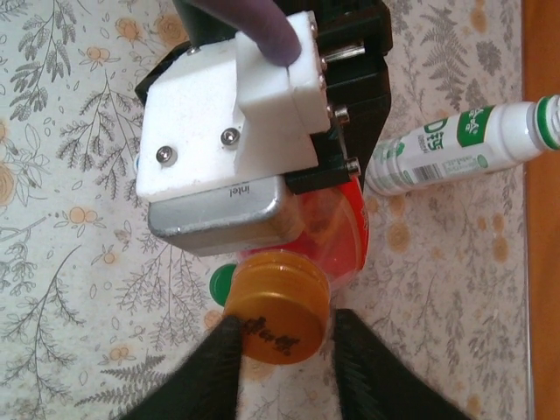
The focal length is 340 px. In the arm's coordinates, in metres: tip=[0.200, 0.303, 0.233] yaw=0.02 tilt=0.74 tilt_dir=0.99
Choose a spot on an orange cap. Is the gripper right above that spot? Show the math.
Orange cap: at (278, 293)
Going straight down, the gripper lands at: (288, 327)
Offset right in the image ≈ -0.006 m
Offset up in the image ≈ 0.010 m
Image right, in the arm's axes = (cos(yaw), sin(yaw)) = (cos(0.02), sin(0.02)) = (1.000, 0.020)
Image up, in the arm's axes = (-sin(yaw), cos(yaw)) = (-0.020, 1.000)
Move = offset right × image right + offset up × image up = -0.006 × (1.000, 0.020) + 0.010 × (-0.020, 1.000) = (-0.006, 0.010) m
Goal = tip + move = (0.200, 0.303) + (-0.006, 0.010) = (0.194, 0.313) m
Distance to move = √((-0.006)² + 0.010²) = 0.012 m
Lined up (within 0.02 m)? 0.012 < 0.02, so yes
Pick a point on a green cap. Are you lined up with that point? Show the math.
Green cap: at (220, 282)
Going straight down, the gripper lands at: (288, 327)
Offset right in the image ≈ 0.046 m (measured parallel to the ground, though from here the point appears left of the landing spot)
Offset up in the image ≈ -0.004 m
Image right, in the arm's axes = (cos(yaw), sin(yaw)) = (cos(0.02), sin(0.02)) = (1.000, 0.020)
Image up, in the arm's axes = (-sin(yaw), cos(yaw)) = (-0.020, 1.000)
Move = offset right × image right + offset up × image up = 0.046 × (1.000, 0.020) + (-0.004) × (-0.020, 1.000) = (0.046, -0.003) m
Goal = tip + move = (0.200, 0.303) + (0.046, -0.003) = (0.246, 0.300) m
Distance to move = √(0.046² + (-0.003)²) = 0.046 m
Lined up (within 0.02 m)? 0.046 ≥ 0.02, so no
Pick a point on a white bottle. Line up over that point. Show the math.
White bottle: at (491, 139)
Going straight down, the gripper lands at: (288, 327)
Offset right in the image ≈ 0.217 m
Offset up in the image ≈ 0.108 m
Image right, in the arm's axes = (cos(yaw), sin(yaw)) = (cos(0.02), sin(0.02)) = (1.000, 0.020)
Image up, in the arm's axes = (-sin(yaw), cos(yaw)) = (-0.020, 1.000)
Move = offset right × image right + offset up × image up = 0.217 × (1.000, 0.020) + 0.108 × (-0.020, 1.000) = (0.215, 0.112) m
Goal = tip + move = (0.200, 0.303) + (0.215, 0.112) = (0.415, 0.415) m
Distance to move = √(0.215² + 0.112²) = 0.242 m
Lined up already (within 0.02 m)? 0.242 ≥ 0.02, so no
